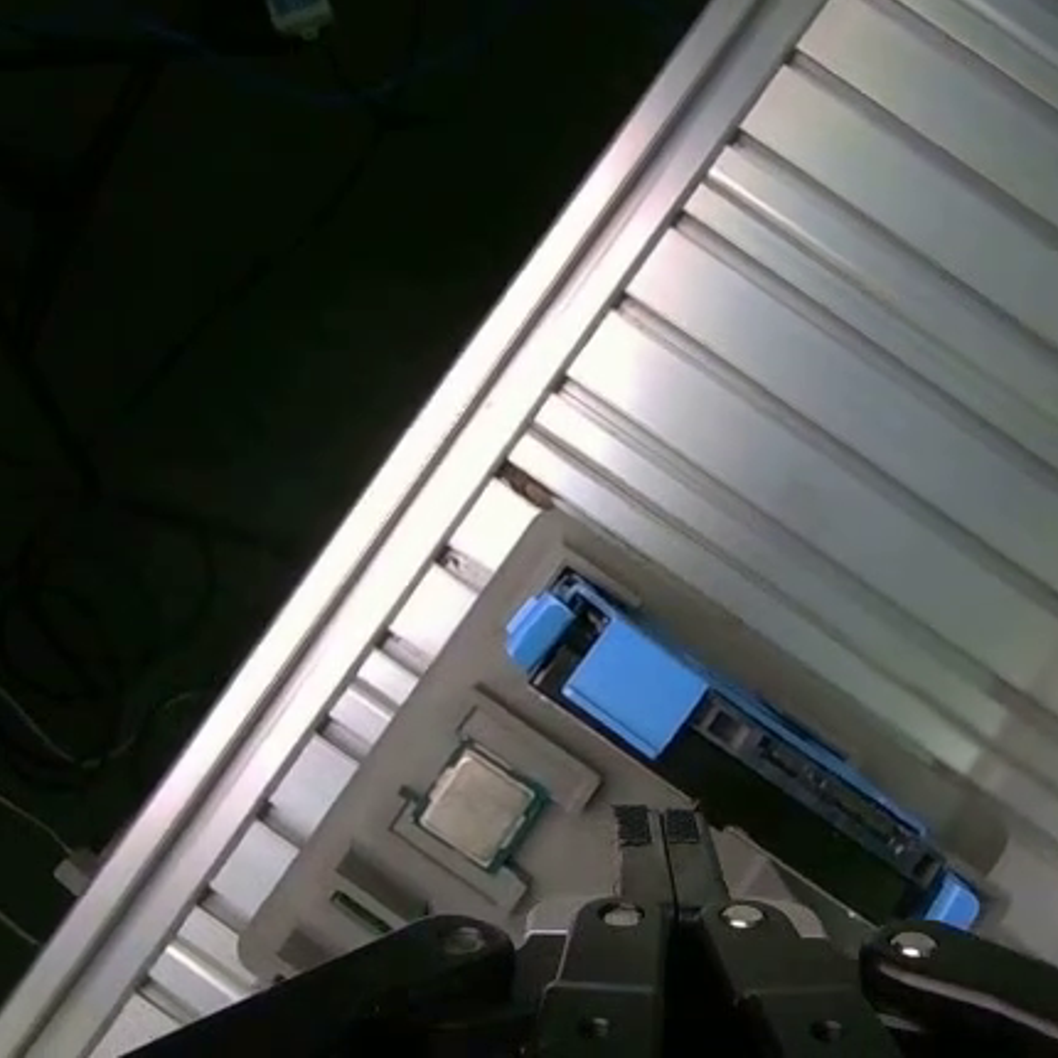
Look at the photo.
In reality, the processor chip is 4 centimeters wide.
